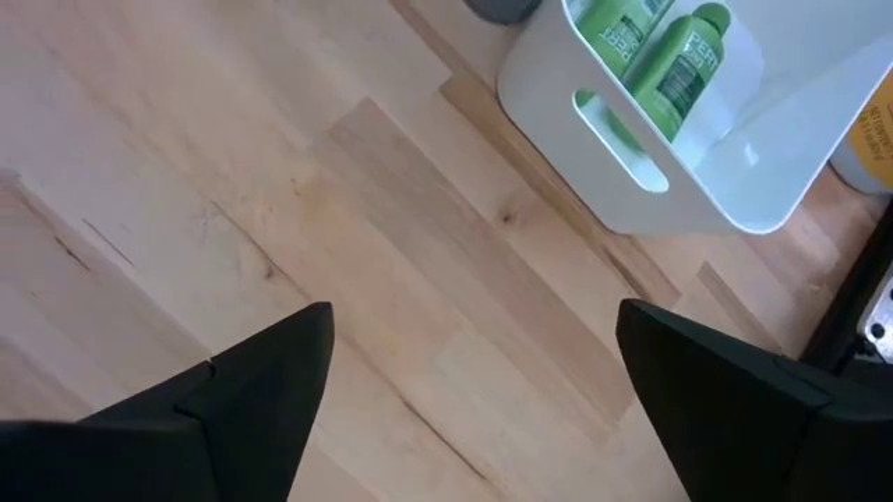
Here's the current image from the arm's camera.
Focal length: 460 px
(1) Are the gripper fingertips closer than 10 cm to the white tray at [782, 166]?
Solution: No.
